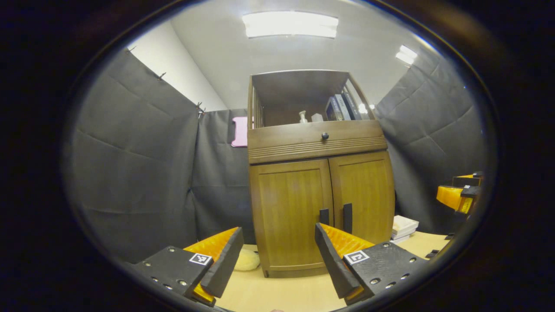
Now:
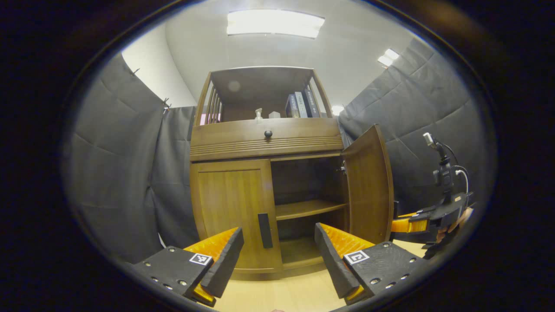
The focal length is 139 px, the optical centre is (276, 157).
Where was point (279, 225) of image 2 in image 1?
hidden
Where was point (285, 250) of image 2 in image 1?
hidden
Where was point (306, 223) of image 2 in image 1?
hidden
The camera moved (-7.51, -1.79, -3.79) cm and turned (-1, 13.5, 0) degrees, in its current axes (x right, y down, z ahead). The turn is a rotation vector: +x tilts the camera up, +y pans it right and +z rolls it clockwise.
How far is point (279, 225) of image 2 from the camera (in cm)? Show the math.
In image 1: hidden, so can't triangulate
Estimated depth: about 75.1 cm
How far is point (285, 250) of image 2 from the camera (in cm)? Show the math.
In image 1: hidden, so can't triangulate
Estimated depth: about 59.0 cm
